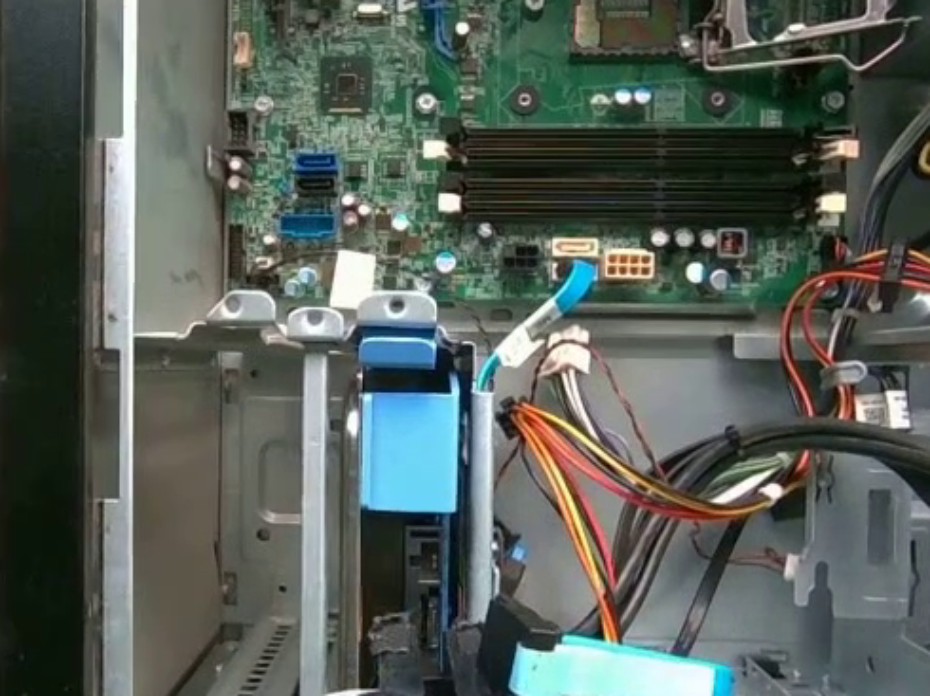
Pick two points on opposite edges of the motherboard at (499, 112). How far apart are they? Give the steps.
Physical span ≈ 24.1 cm
Edge pixels: (231, 110), (847, 116)
Span in pixels = sqrt((847 - 231)^2 + (116 - 110)^2) = 616 px
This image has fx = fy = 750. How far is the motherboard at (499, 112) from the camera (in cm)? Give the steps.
Depth = focal length * physical span / span in pixels = 750 * 24.1 / 616 = 29.3 cm
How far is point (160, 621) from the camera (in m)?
0.236
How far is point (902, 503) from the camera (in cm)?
24.8
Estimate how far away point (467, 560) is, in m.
0.173
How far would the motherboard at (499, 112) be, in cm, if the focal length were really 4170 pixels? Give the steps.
Depth = focal length * physical span / span in pixels = 4170 * 24.1 / 616 = 163.1 cm
